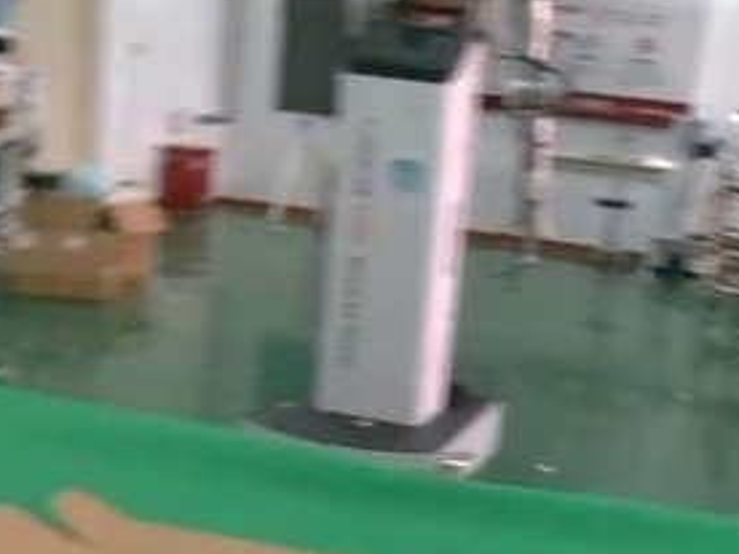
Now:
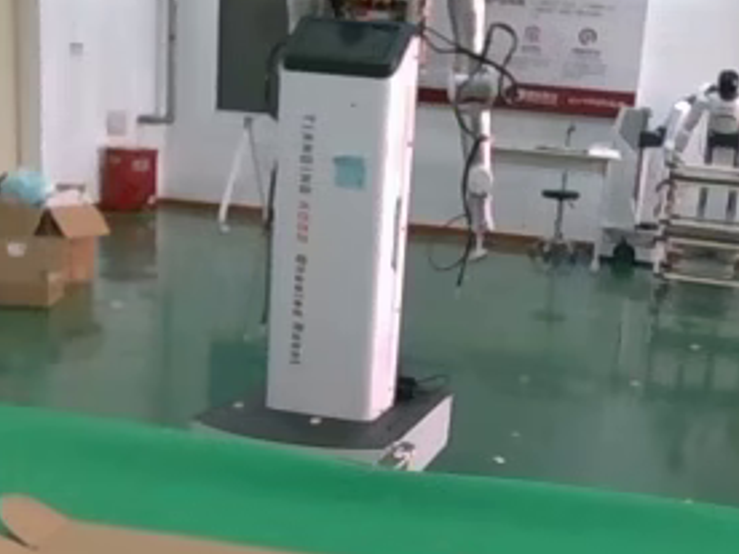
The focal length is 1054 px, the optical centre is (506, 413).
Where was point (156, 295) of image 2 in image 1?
[210, 293]
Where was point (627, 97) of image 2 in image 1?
[684, 108]
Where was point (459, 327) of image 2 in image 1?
[507, 334]
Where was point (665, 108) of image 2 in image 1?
[721, 119]
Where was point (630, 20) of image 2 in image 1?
[690, 30]
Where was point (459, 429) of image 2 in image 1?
[509, 437]
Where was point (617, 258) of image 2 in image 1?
[669, 269]
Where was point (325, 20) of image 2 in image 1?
[385, 24]
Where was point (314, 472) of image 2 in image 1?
[370, 479]
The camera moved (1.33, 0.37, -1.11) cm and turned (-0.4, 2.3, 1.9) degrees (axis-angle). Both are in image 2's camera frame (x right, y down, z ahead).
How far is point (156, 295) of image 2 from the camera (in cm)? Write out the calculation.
In image 1: (210, 293)
Lens distortion: small
Without the rotation = (210, 293) rotated by (0.4, -2.3, -1.9) degrees = (160, 295)
Disparity in x = 160 − 156 = 4 px, too small to triangulate
Depth ≈ 510.9 cm
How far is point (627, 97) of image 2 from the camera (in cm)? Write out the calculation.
In image 1: (684, 108)
Lens distortion: small
Without the rotation = (684, 108) rotated by (0.4, -2.3, -1.9) degrees = (631, 97)
Disparity in x = 631 − 627 = 4 px, too small to triangulate
Depth ≈ 640.1 cm
